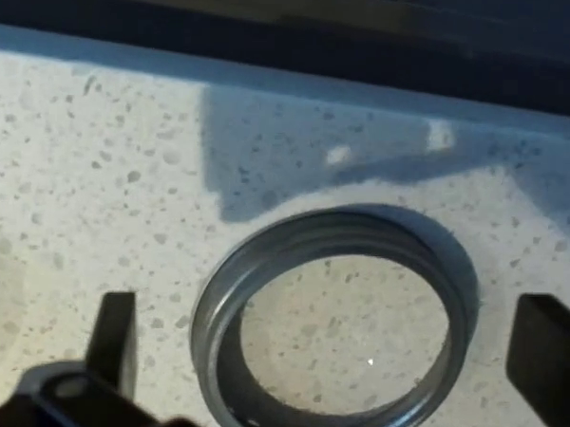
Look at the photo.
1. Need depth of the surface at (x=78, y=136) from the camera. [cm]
19.0 centimetres
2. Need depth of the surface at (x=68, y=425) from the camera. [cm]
10.0 centimetres
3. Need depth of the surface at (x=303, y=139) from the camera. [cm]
20.6 centimetres
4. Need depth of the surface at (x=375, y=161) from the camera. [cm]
21.4 centimetres
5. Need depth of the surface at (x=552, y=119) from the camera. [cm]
23.3 centimetres
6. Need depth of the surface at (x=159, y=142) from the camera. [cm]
19.6 centimetres
